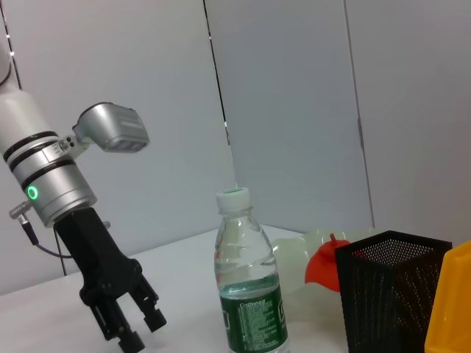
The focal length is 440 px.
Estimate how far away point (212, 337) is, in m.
0.522
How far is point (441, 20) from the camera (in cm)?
53.5
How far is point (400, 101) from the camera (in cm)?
61.1
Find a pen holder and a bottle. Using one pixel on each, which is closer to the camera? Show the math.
Pen holder: at (391, 294), depth ≈ 35.8 cm
Bottle: at (246, 294), depth ≈ 40.7 cm
Compare the depths: 35.8 < 40.7
Answer: pen holder
